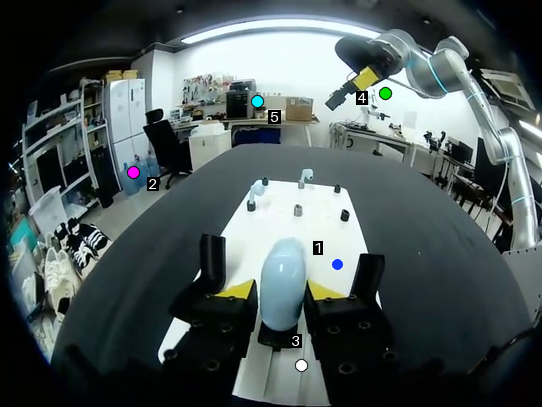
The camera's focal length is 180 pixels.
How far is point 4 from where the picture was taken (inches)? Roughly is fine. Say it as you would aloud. Eighty-four inches
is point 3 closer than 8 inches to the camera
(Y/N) Y
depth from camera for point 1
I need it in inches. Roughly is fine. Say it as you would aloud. Six inches
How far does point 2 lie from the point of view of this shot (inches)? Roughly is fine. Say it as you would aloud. Seventy-three inches
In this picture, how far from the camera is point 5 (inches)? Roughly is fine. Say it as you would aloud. Ninety-nine inches
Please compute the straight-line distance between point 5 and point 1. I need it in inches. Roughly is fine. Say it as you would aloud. One hundred twenty-one inches
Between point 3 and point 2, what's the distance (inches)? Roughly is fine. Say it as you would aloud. One hundred fourteen inches
